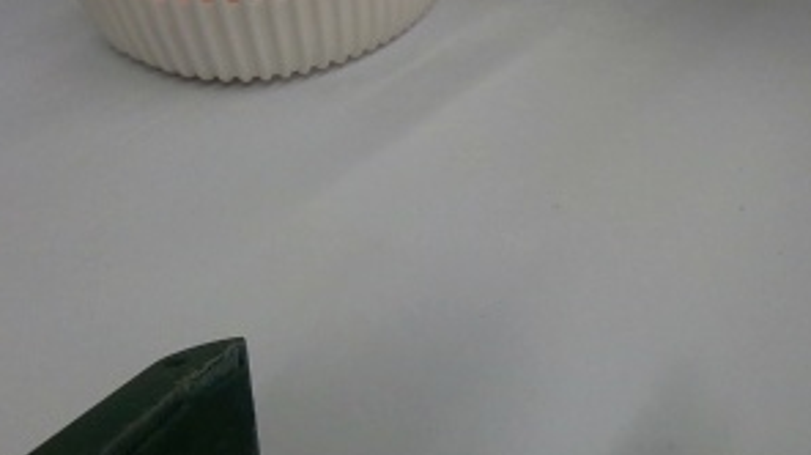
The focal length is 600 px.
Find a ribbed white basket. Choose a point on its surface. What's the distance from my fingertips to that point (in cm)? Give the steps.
Where the fingertips would meet: at (544, 355), depth: about 11.2 cm
Ribbed white basket: at (226, 37), depth: about 20.1 cm
Ahead = object depth - fingertip depth = 20.1 - 11.2 = 8.9 cm
Right of the fingertips: about -10.0 cm
Down from the fingertips: about -10.3 cm
Straight-line distance = sqrt(ahead^2 + right^2 + down^2) = sqrt(8.9^2 + (-10.0)^2 + (-10.3)^2) = 16.9 cm
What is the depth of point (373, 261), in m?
0.174
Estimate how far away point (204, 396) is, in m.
0.075
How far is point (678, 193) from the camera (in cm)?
20.2
